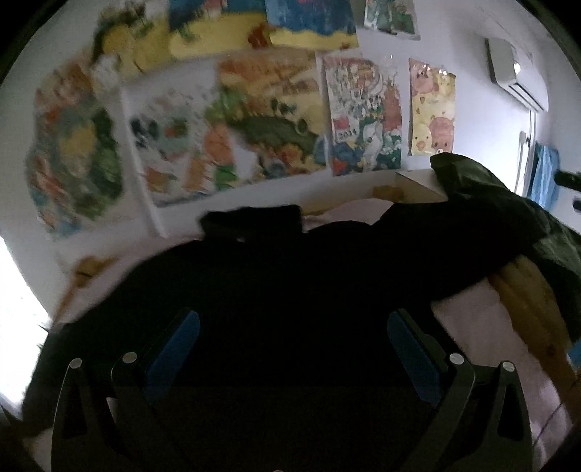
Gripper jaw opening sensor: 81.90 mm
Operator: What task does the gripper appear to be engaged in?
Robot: It appears to be spreading out or folding a black garment.
Operator: How far is the surface at (377, 203) from me, looking through this camera (centimeters)? Answer in JSON.
Robot: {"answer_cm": 53.7}
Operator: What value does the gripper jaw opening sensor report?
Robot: 81.90 mm
Operator: Give me the range from the camera to the large black garment at pixel (291, 276). Answer in centimeters. Answer in JSON.
Robot: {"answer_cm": 40.2}
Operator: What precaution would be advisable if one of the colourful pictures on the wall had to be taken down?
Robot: Detach it gently to avoid tearing.
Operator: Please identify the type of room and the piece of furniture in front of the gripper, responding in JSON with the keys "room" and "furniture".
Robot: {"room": "bedroom", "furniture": "bed"}
Operator: How much farther off is the surface at (128, 169) than the surface at (238, 64) (centimeters)? Answer in JSON.
Robot: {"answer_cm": 6.1}
